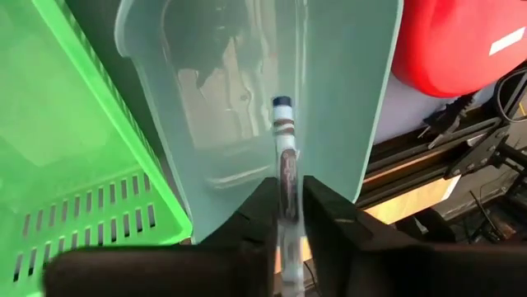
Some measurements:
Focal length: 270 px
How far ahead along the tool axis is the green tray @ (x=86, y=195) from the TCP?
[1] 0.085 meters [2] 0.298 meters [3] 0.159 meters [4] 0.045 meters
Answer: [4]
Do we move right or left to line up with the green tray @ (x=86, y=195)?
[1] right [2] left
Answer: [2]
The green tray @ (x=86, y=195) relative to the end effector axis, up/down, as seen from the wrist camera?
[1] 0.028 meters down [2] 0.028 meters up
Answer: [1]
